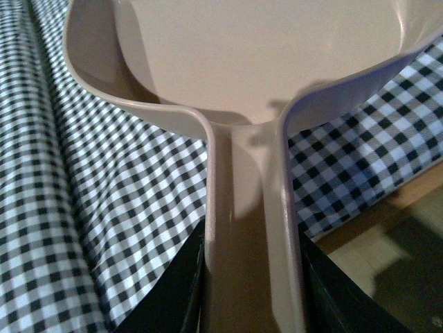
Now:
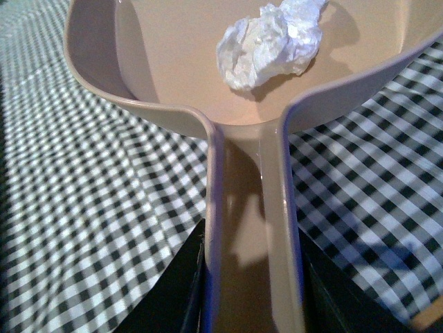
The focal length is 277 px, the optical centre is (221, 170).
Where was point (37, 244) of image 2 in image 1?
[93, 146]
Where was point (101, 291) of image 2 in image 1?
[148, 175]
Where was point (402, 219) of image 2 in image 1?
[397, 106]
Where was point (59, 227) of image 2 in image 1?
[109, 132]
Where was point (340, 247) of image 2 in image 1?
[342, 130]
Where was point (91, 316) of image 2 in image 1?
[142, 192]
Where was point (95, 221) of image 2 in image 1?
[138, 125]
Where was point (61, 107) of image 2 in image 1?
hidden
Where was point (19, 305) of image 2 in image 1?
[86, 188]
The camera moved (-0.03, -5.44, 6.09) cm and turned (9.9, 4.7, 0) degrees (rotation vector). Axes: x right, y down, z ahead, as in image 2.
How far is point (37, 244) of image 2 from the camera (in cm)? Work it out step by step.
In image 1: (93, 146)
Lens distortion: small
Without the rotation = (93, 146) rotated by (-9.9, -4.7, 0) degrees = (64, 194)
Shift in y = 194 − 244 = -50 px
Pixels from centre = 194 − 170 = 24 px
Depth = (focal length × move down − pixels from centre × move ahead) ÷ shift = (277 × (-5.44) − 24 × 6.09) ÷ (-50) = (-1506.88 − 146.16) ÷ (-50) = -1653.04 ÷ (-50) = 33.1 cm
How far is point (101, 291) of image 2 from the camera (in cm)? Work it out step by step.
In image 1: (148, 175)
Lens distortion: small
Without the rotation = (148, 175) rotated by (-9.9, -4.7, 0) degrees = (121, 224)
Shift in y = 224 − 291 = -67 px
Pixels from centre = 224 − 170 = 54 px
Depth = (focal length × move down − pixels from centre × move ahead) ÷ shift = (277 × (-5.44) − 54 × 6.09) ÷ (-67) = (-1506.88 − 328.86) ÷ (-67) = -1835.74 ÷ (-67) = 27.4 cm
